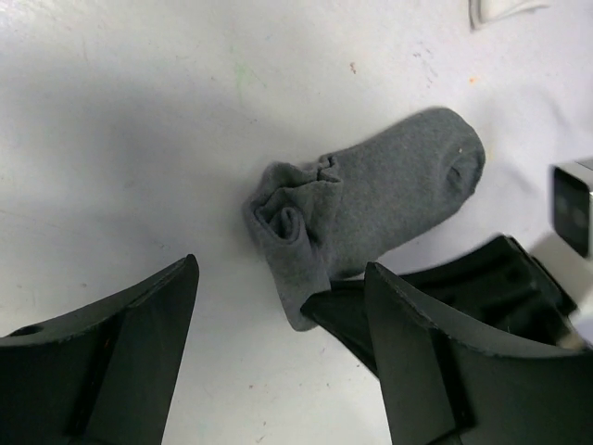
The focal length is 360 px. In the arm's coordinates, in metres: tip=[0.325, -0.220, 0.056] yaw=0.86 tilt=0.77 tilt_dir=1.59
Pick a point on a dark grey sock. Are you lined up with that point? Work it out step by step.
Dark grey sock: at (321, 218)
Going straight down, the gripper lands at: (231, 230)
Offset right in the image ≈ 0.050 m
Offset up in the image ≈ -0.002 m
Image right, in the arm's axes = (cos(yaw), sin(yaw)) = (cos(0.86), sin(0.86)) = (0.652, 0.758)
Image up, in the arm's axes = (-sin(yaw), cos(yaw)) = (-0.758, 0.652)
Move = offset right × image right + offset up × image up = 0.050 × (0.652, 0.758) + (-0.002) × (-0.758, 0.652) = (0.034, 0.037) m
Target = tip + move = (0.325, -0.220) + (0.034, 0.037) = (0.359, -0.183) m
Length of the move = √(0.034² + 0.037²) = 0.050 m
Lined up (within 0.02 m)? 0.050 ≥ 0.02, so no
